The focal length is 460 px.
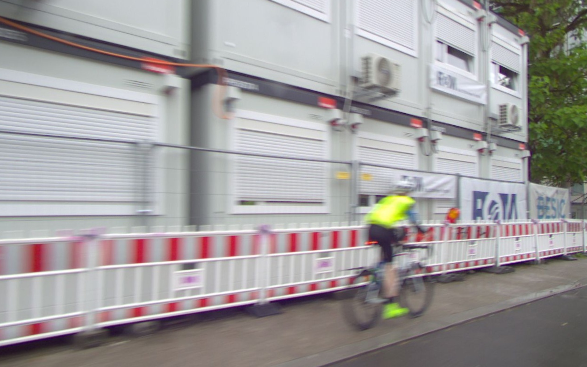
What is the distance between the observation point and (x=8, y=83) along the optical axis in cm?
416

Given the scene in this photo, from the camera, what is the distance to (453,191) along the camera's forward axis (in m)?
9.51

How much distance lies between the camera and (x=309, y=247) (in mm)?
6356

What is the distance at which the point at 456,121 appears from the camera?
9.81 meters

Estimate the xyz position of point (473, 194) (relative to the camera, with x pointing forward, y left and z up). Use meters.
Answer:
(10.03, -3.77, -0.22)

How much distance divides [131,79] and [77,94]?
2.02 feet

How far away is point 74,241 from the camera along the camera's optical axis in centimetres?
426

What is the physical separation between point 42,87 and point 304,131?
3.56 metres

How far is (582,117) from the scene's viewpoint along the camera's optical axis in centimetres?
1279

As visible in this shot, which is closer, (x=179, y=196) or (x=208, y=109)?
(x=208, y=109)

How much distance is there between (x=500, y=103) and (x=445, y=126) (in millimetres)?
2245

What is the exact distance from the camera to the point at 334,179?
23.6 feet

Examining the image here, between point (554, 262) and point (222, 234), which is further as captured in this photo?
point (554, 262)

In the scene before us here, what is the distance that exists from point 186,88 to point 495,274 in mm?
7255

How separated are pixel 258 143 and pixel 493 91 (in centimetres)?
702

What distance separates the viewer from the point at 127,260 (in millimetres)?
4619

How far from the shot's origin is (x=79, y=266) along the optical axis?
4295 mm

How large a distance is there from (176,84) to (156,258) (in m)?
1.92

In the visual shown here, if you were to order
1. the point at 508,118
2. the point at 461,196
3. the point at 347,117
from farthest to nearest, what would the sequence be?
1. the point at 508,118
2. the point at 461,196
3. the point at 347,117

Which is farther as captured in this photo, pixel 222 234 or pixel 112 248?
pixel 222 234

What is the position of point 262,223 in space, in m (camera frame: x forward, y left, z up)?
(6.17, 0.42, -0.52)

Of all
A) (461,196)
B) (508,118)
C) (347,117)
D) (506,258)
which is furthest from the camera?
(508,118)

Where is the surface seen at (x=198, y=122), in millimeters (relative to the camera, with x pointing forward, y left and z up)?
(5971, 1230, 760)
